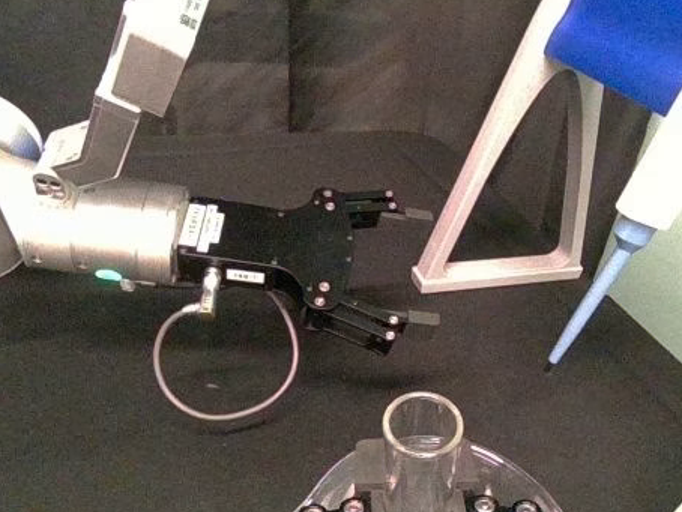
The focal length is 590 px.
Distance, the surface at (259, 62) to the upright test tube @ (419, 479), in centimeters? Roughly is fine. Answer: About 66 centimeters.
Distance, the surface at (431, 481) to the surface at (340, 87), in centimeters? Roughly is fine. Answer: About 68 centimeters.
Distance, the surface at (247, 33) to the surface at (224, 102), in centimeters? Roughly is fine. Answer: About 9 centimeters.
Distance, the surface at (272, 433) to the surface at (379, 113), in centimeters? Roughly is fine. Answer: About 53 centimeters.
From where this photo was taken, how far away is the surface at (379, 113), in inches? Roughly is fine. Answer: I'd say 31 inches.
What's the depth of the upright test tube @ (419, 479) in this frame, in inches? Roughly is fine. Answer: It's about 5 inches away.
